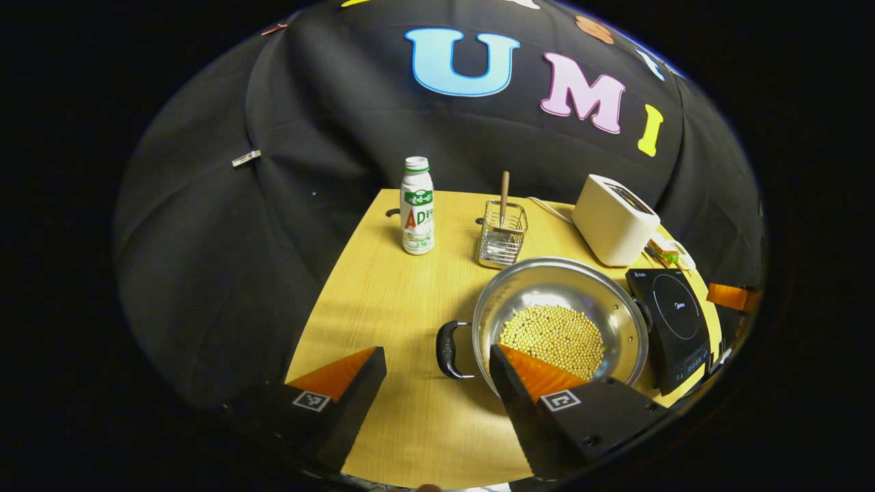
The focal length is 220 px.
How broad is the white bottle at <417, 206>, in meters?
0.056 meters

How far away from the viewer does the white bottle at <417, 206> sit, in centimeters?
35.2 centimeters

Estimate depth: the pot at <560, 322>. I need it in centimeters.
30.7 centimeters

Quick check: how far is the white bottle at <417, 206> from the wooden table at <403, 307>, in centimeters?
18.5 centimeters

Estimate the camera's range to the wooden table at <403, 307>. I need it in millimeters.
333 millimeters

